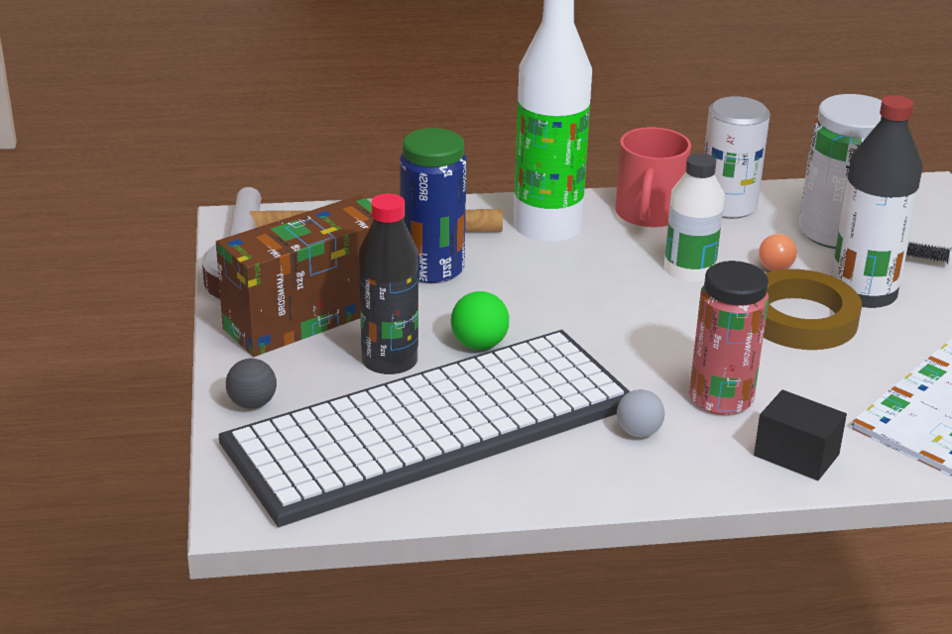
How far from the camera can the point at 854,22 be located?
401.5cm

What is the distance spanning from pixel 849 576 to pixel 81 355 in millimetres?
1322

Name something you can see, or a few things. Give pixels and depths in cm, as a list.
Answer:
- ball (641, 413): 139.1 cm

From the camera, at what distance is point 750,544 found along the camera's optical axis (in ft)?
7.62

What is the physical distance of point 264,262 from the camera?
146.6cm

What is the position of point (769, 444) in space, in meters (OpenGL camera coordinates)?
(0.257, -0.112, -1.381)

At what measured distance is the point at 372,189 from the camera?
3.22 meters

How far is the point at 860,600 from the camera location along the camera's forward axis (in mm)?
2224

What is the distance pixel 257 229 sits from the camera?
1515 millimetres

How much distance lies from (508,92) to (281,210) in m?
1.93

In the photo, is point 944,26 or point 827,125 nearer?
point 827,125

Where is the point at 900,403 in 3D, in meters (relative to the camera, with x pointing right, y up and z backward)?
(0.391, -0.080, -1.453)

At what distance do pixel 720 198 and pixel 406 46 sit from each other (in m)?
2.33

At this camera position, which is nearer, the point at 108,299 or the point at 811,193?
the point at 811,193

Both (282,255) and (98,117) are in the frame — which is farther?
(98,117)

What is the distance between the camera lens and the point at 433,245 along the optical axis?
5.247 ft

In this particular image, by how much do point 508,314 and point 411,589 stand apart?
2.685 feet

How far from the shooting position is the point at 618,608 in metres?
2.20
